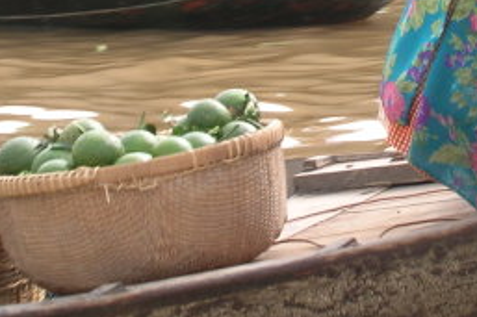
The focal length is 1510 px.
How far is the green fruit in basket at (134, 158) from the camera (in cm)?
239.2
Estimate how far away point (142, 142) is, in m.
2.463
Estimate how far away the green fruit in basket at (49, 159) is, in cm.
248.0
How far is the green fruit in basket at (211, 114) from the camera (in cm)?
258.2
